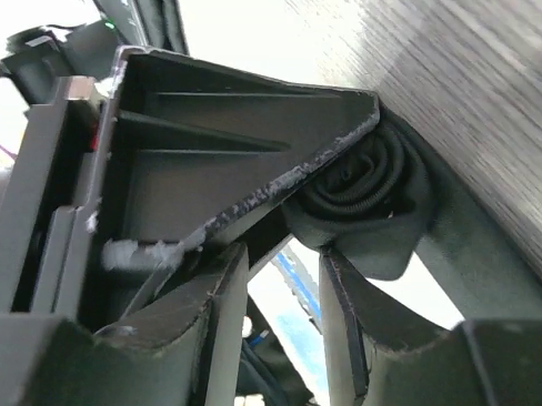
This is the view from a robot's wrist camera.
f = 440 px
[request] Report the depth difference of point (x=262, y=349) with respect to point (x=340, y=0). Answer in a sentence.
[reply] Depth difference is 928 millimeters.
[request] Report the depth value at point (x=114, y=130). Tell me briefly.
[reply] About 121 millimeters from the camera.
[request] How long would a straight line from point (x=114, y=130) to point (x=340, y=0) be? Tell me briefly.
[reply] Just about 79 millimeters.
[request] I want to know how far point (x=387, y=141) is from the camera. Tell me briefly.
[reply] 140 millimeters from the camera.
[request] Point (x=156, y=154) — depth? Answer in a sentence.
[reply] The depth is 132 millimeters.
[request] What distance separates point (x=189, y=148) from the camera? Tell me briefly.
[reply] Somewhere near 132 millimeters.
